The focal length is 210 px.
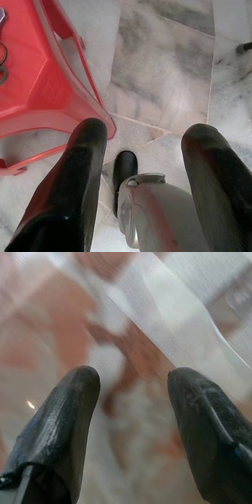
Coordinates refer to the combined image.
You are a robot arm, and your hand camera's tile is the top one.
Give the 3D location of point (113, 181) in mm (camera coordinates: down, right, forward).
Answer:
(168, -39, 641)

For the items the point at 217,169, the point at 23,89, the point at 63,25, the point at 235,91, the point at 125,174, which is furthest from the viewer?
the point at 235,91

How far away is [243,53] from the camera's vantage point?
69.5 cm

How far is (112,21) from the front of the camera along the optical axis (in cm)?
68.6

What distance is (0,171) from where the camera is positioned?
1.587 feet

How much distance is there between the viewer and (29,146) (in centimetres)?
64.5

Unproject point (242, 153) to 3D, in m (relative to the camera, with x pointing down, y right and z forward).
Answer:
(0.087, 0.369, 0.665)

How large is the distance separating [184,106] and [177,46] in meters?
0.197

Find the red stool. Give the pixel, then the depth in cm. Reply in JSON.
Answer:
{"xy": [39, 100], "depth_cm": 21.3}

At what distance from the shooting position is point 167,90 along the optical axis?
67.3 cm

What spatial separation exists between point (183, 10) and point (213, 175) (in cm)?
76.0

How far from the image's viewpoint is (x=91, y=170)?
0.066 meters

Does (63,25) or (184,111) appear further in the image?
(184,111)

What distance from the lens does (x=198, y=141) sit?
8.8 centimetres

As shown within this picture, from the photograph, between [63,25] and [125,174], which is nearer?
[63,25]

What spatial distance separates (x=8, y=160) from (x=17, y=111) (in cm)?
51.8

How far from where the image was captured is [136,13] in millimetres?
691

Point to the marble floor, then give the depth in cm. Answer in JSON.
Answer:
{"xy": [170, 63], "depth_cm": 68.1}

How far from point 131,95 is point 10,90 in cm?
49.3
